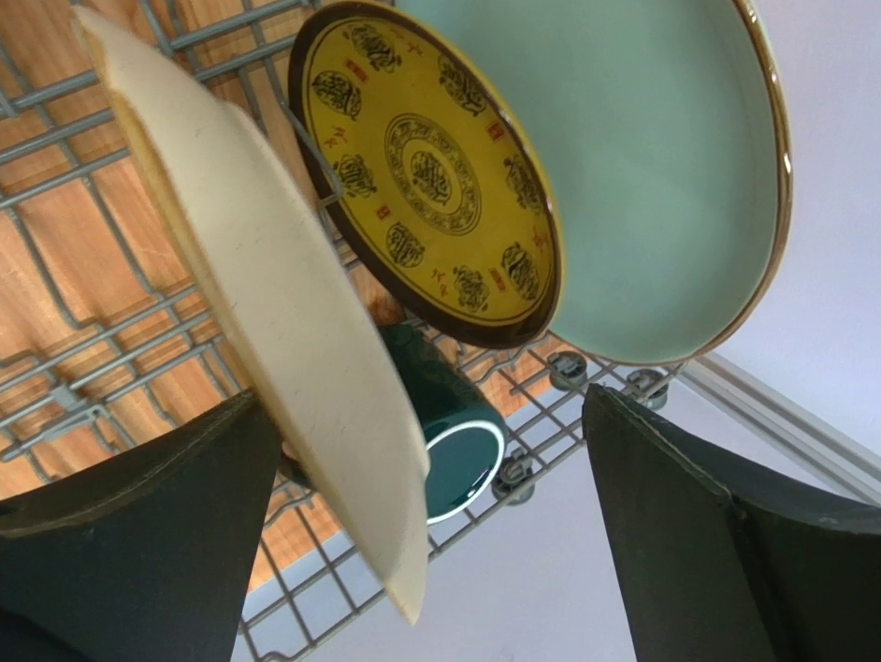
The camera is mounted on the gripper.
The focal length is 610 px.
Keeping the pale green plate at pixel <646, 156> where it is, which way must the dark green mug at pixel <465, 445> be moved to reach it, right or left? Right.
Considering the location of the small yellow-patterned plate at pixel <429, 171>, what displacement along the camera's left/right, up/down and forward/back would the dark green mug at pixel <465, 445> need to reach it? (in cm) 1.8 cm to the left, then 12.4 cm up, then 7.0 cm back.
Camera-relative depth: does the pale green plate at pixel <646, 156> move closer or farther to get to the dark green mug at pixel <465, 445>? Farther.
